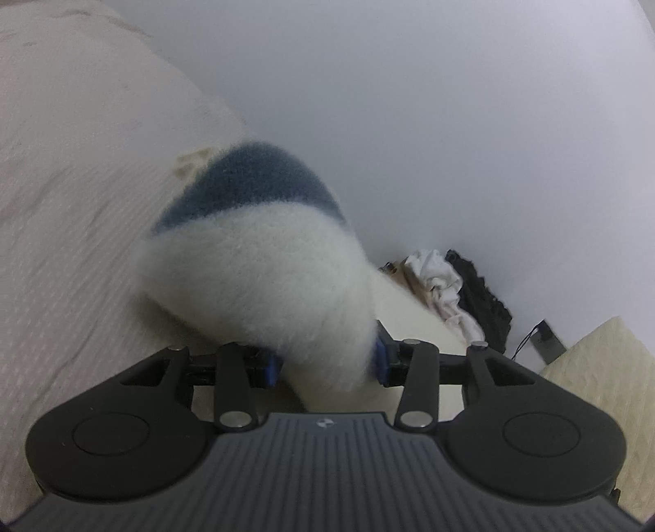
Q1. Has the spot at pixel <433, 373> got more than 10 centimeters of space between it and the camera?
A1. No.

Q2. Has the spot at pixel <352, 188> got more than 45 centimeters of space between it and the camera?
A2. Yes.

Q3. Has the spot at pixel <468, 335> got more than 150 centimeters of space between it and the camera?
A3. No.

